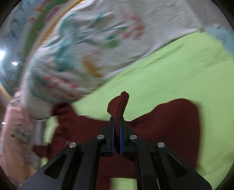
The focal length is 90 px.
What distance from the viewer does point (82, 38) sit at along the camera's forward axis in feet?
0.971

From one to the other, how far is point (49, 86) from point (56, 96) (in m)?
0.080

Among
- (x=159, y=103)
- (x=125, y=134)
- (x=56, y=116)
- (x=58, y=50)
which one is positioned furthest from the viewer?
(x=56, y=116)

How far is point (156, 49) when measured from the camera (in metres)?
0.289

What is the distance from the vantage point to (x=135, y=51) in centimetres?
30.9

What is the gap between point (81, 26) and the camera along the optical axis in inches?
10.66

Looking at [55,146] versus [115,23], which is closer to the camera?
[115,23]

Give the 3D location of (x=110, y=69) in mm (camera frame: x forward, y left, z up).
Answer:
(354, 22, 108)

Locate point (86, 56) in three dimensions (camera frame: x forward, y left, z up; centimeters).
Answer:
(32.9, 11.8, 16.2)

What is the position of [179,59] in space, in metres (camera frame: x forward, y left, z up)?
(0.226, -0.212, 0.121)

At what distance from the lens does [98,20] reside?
10.08 inches

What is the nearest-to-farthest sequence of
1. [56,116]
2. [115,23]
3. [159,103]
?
[159,103], [115,23], [56,116]

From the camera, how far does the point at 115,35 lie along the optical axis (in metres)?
0.285

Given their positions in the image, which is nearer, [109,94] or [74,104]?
[109,94]

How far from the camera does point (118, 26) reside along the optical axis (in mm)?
264

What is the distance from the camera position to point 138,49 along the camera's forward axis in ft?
0.994

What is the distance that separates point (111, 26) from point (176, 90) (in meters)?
0.317

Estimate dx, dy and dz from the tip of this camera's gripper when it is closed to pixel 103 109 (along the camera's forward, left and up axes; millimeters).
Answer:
(193, 47, -11)

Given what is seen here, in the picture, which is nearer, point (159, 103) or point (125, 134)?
point (125, 134)

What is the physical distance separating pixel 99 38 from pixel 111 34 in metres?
0.050

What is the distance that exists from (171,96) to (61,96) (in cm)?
49.5

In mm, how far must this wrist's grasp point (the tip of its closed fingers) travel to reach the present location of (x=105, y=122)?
160

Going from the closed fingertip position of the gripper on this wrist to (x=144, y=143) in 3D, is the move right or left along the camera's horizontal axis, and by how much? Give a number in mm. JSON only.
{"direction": "right", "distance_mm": 23}

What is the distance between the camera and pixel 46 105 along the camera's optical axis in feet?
1.529

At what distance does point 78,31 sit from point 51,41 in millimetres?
161

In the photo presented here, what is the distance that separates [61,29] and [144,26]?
1.197ft

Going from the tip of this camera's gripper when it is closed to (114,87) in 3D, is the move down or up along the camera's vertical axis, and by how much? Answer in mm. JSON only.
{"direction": "up", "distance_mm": 72}
